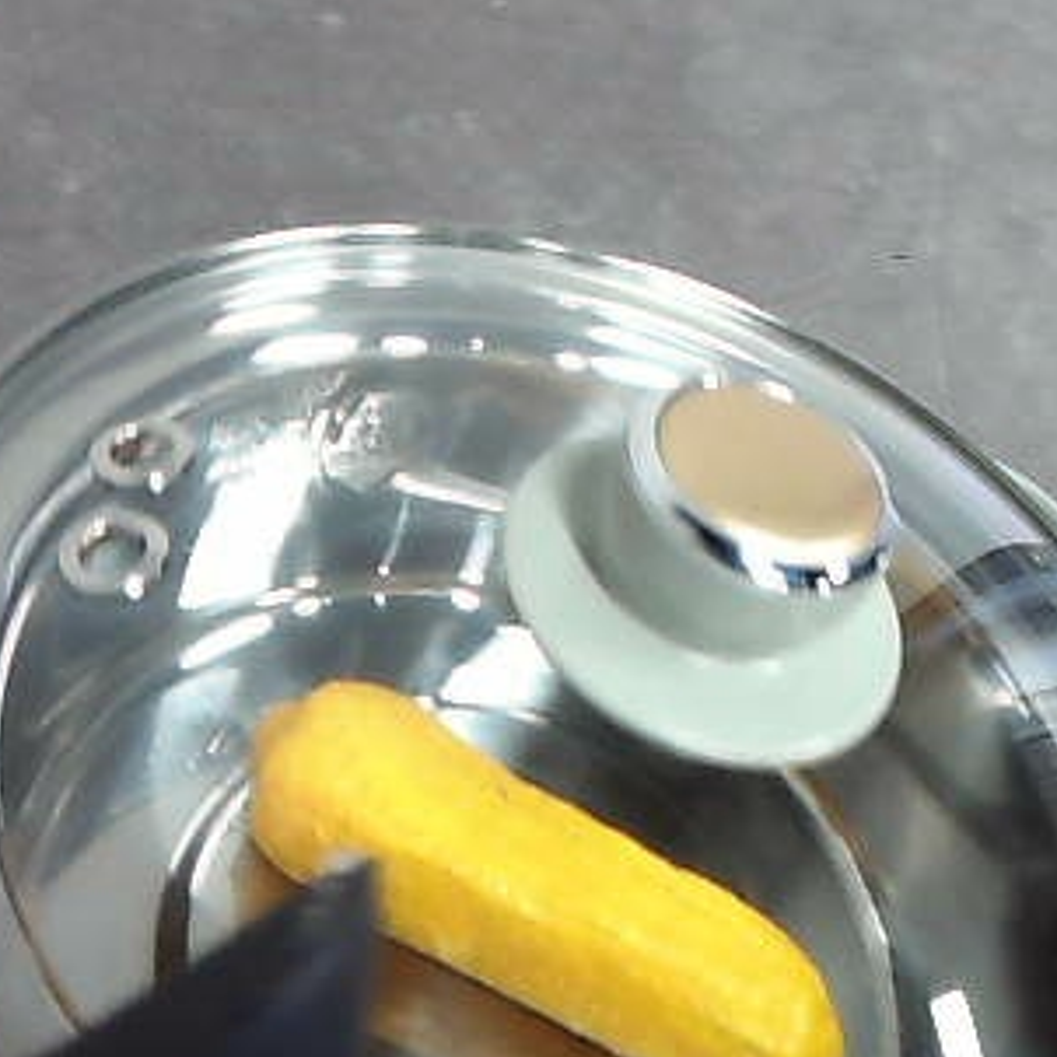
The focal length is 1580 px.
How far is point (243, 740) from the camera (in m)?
0.332
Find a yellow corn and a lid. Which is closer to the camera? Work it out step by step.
Yellow corn: at (383, 796), depth ~ 31.2 cm
Lid: at (540, 488), depth ~ 26.7 cm
Compare the depths: 26.7 < 31.2
Closer to the camera: lid
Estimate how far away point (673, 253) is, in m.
0.638
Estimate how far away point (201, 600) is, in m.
0.321
